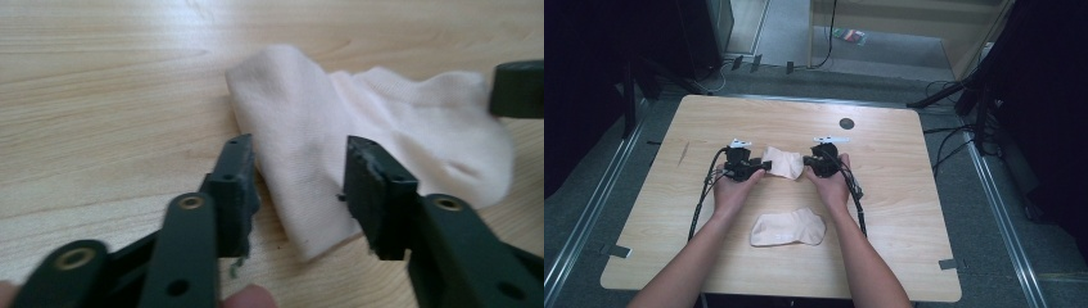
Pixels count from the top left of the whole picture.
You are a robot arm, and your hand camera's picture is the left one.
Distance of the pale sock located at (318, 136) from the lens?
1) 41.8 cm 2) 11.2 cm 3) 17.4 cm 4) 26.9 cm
2
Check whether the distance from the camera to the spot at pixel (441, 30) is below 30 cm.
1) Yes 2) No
1
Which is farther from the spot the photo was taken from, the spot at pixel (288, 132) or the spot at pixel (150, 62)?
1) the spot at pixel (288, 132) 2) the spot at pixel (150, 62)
2
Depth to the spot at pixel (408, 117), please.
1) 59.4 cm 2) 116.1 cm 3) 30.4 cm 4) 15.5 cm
4
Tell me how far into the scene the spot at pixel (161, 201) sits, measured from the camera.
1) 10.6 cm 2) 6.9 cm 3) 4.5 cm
1
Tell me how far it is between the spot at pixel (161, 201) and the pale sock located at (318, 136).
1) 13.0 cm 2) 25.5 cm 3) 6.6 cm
3
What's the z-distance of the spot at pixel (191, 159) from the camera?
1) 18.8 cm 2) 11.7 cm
2
